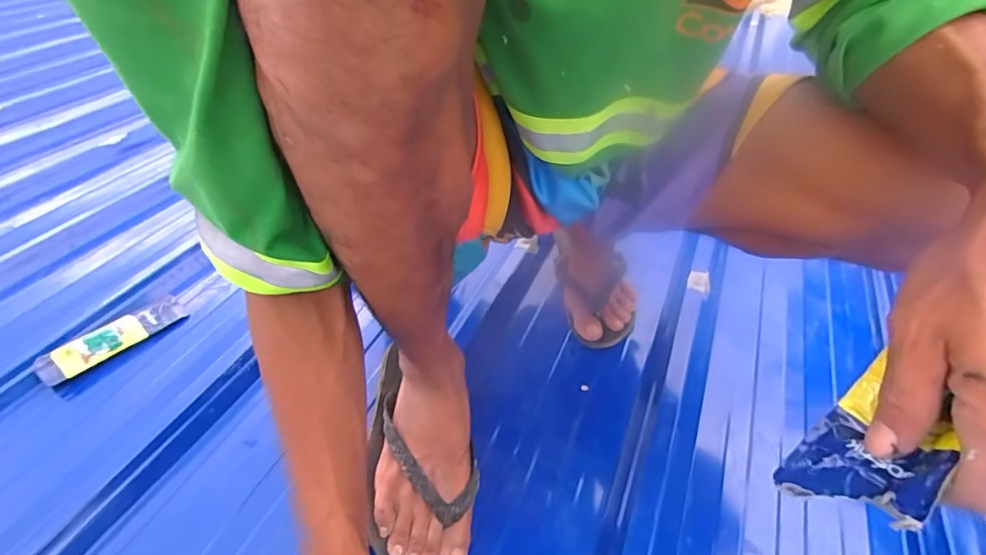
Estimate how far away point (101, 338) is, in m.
0.65
